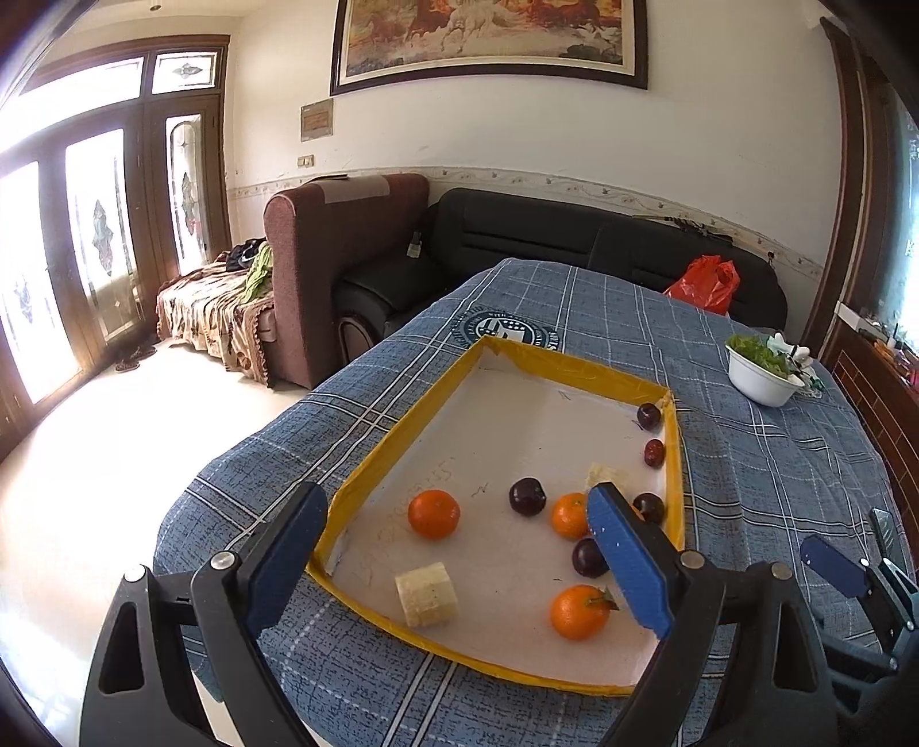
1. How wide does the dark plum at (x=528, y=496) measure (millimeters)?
~27 millimeters
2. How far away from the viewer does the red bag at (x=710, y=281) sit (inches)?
~38.3 inches
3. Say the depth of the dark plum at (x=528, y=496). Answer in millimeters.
~251 millimeters
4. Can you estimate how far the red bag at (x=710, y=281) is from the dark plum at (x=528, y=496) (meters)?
~1.194 meters
